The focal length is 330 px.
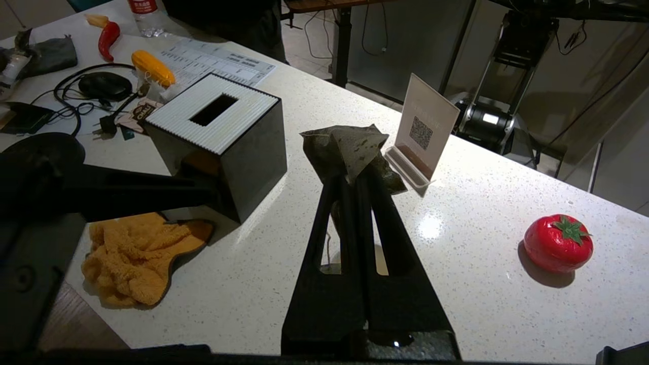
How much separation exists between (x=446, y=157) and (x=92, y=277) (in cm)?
58.3

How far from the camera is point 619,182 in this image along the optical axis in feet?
2.889

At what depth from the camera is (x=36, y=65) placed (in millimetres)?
809

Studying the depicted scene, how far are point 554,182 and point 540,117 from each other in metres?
1.353

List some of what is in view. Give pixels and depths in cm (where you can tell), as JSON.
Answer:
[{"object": "tea bag", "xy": [350, 147]}, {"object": "black ribbed-top tissue box", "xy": [218, 137], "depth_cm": 41.0}]

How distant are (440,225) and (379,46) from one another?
1636 millimetres

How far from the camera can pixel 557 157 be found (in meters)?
1.673

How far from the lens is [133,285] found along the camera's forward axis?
1.370 ft

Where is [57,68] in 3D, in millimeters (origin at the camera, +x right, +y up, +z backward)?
(-672, 291, -818)

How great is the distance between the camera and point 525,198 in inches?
21.02

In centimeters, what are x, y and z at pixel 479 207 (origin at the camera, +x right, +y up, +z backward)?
(25.4, -3.9, -52.5)

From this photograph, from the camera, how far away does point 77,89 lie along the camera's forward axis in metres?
0.758

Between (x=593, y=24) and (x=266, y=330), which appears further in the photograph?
(x=593, y=24)

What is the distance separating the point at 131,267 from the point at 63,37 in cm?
87.6

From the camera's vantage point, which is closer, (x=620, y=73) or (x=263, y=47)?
(x=263, y=47)

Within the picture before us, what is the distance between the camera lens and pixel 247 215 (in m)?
0.505

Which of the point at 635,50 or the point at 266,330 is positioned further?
the point at 635,50

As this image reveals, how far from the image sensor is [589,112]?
59.84 inches
